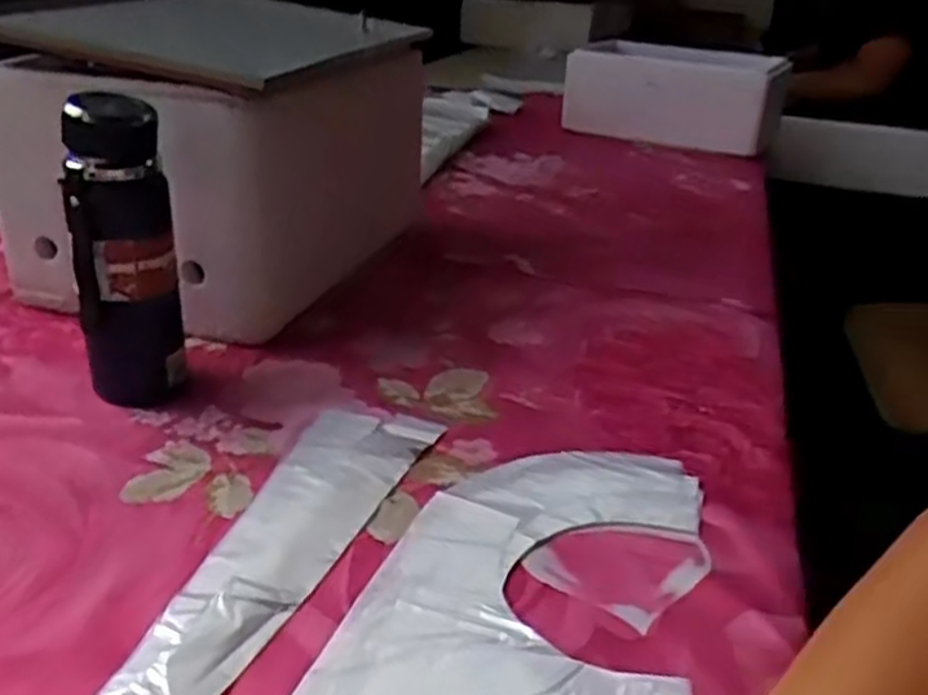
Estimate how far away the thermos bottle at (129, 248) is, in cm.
70.6
